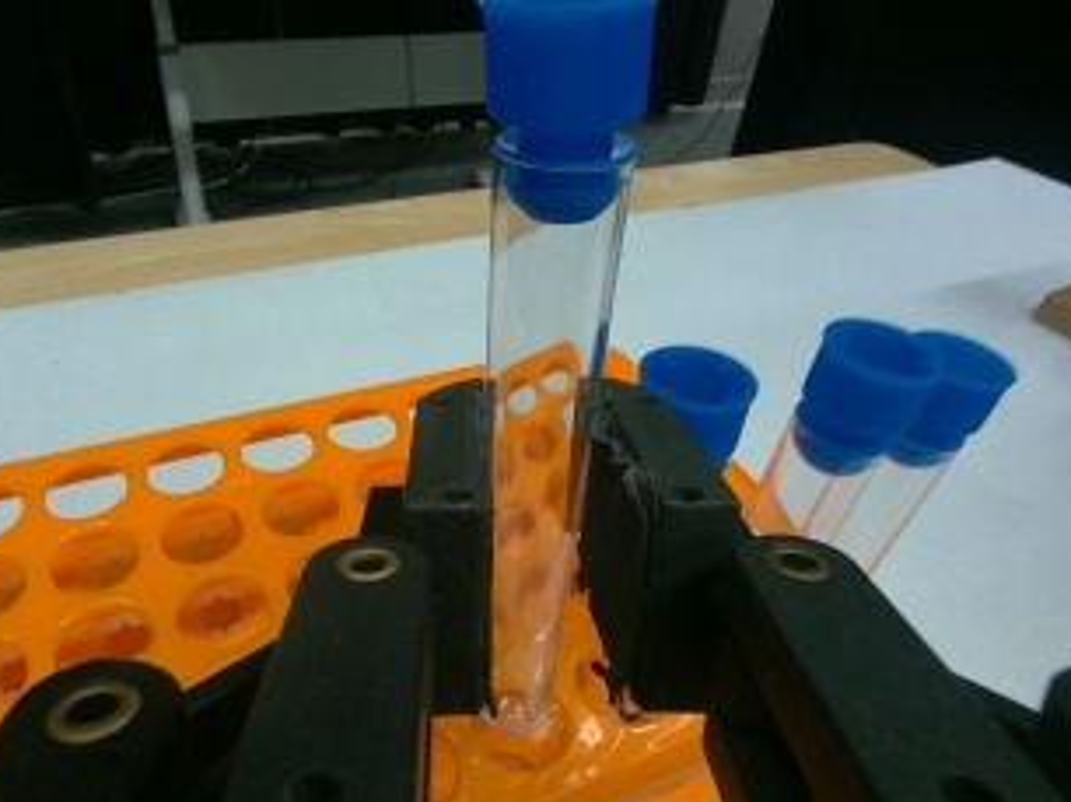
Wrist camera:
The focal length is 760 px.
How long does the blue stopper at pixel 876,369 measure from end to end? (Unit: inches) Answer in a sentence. Physically, the blue stopper at pixel 876,369 is about 0.9 inches in length.
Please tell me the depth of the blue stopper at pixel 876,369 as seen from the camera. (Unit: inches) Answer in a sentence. The blue stopper at pixel 876,369 lies at roughly 4.3 inches from the camera.
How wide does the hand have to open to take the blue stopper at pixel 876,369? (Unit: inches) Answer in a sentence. A grasp on the blue stopper at pixel 876,369 requires a jaw opening of about 0.6 inches.
